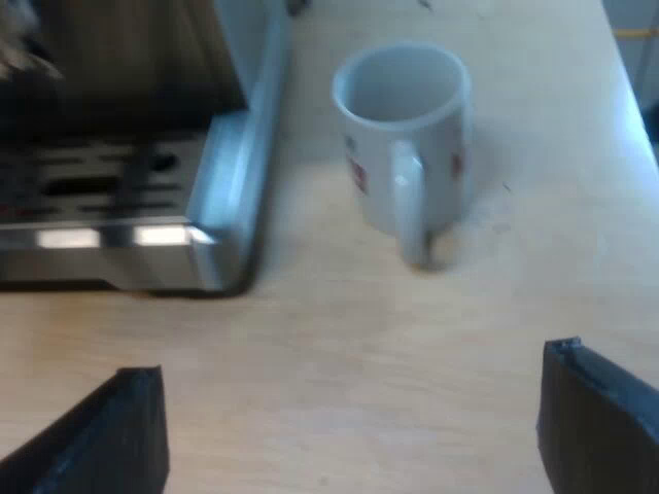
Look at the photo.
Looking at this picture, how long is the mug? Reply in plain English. A ruler laid along the mug would read about 13.6cm.
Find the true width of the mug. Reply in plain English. The physical width of the mug comes out to 7.7cm.
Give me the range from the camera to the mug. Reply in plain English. The camera sees the mug at a depth of 36.1cm.
